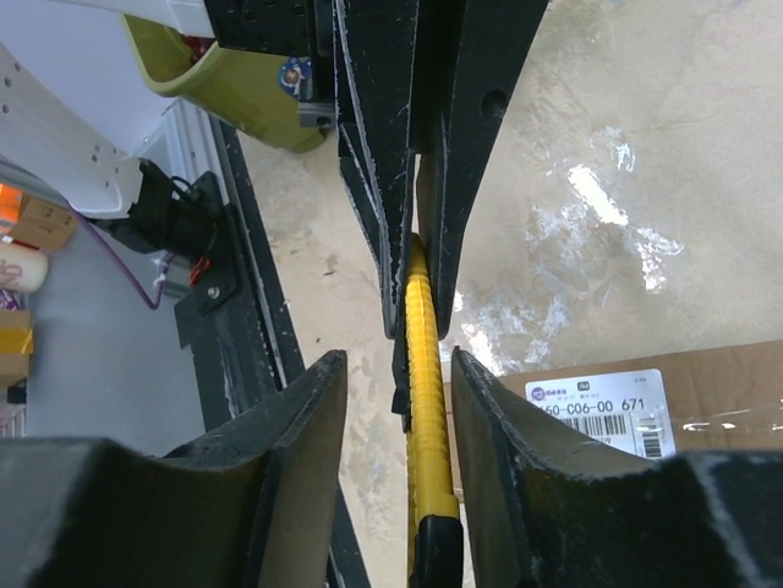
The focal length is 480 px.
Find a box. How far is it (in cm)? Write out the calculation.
Location: (15, 321)
Endpoints: (16, 310), (16, 382)
Span in pixels = 382 − 310 = 72 px
Physical span ≈ 11.8 cm
Depth = focal length × physical span ÷ span in pixels = 480 × 11.8 ÷ 72 = 78.7 cm
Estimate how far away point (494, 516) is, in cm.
7.5
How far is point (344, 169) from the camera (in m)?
0.19
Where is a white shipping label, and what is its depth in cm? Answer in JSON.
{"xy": [620, 409], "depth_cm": 26.4}
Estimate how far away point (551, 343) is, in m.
0.36
